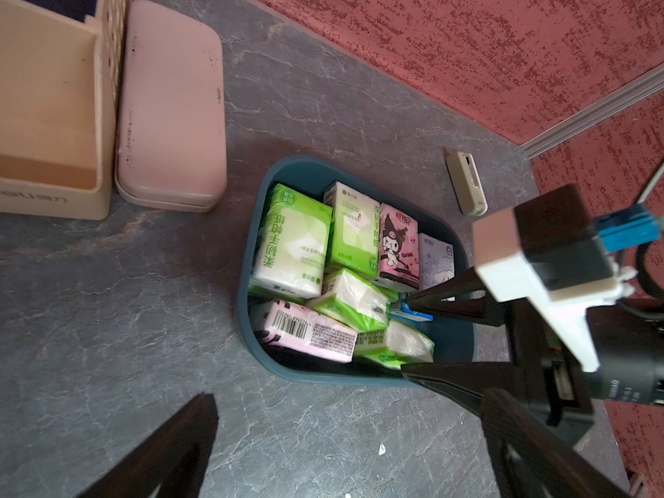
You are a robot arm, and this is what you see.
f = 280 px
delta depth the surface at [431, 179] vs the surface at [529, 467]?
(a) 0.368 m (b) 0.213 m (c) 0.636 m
a
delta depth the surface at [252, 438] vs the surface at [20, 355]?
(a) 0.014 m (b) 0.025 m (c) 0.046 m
c
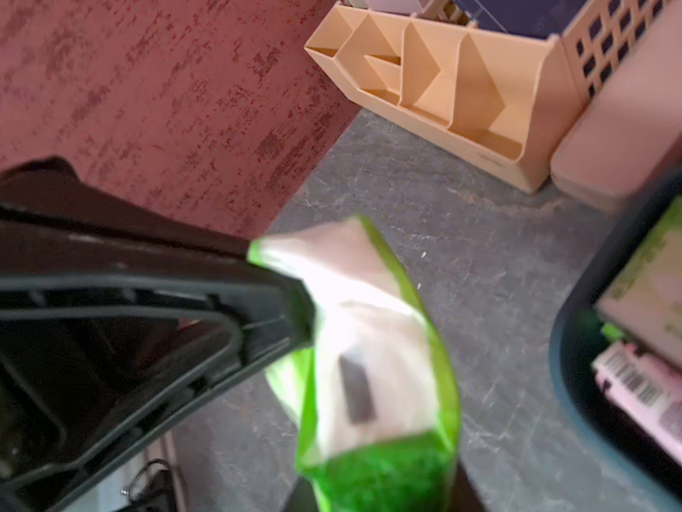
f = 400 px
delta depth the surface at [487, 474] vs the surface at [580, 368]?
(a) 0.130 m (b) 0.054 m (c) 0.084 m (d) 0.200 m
b
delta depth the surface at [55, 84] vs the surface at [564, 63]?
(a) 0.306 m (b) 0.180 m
b
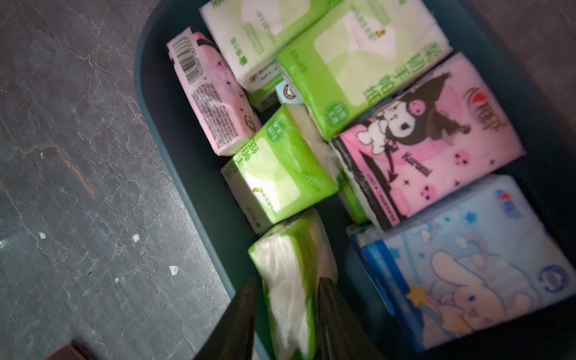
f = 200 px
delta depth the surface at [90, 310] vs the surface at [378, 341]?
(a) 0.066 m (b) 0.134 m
a
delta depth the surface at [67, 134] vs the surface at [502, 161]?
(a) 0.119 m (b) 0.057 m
a
